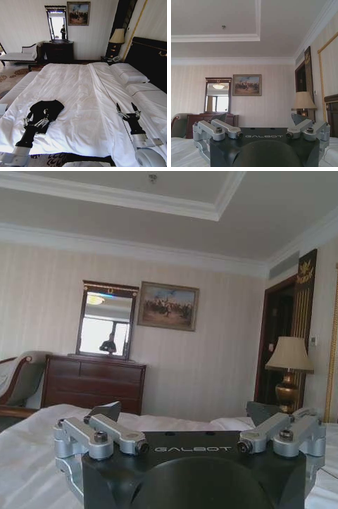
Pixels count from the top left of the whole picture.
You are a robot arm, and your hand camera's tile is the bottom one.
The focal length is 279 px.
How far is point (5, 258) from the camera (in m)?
3.559
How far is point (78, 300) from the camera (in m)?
3.641
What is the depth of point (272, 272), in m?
3.692
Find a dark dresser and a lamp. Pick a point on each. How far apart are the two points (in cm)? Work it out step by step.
Dark dresser: pixel (93, 383), depth ≈ 318.9 cm
Lamp: pixel (287, 371), depth ≈ 257.9 cm
Gap across the image ≈ 197.6 cm
Depth gap = 318.9 - 257.9 = 61.0 cm
Straight-line distance = √(gap across the image² + depth gap²) = √(197.6² + 61.0²) = 206.8 cm
